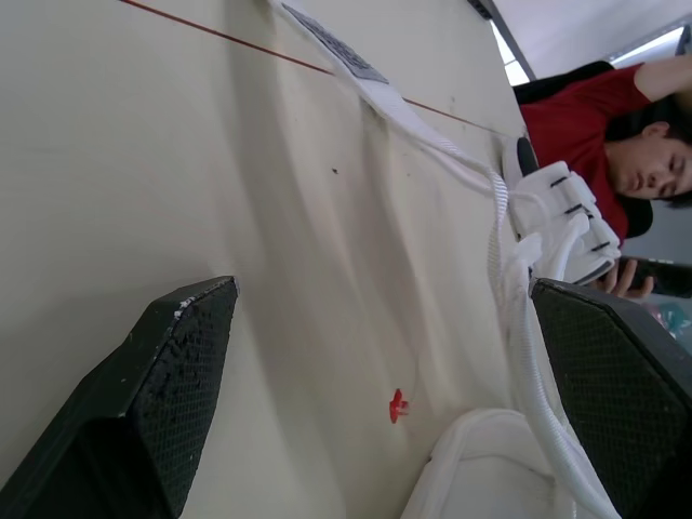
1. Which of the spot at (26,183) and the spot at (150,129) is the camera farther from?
spot at (150,129)
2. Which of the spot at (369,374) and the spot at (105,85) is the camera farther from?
spot at (369,374)
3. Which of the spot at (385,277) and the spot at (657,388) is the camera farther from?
spot at (385,277)
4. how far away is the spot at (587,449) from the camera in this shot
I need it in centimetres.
7.6
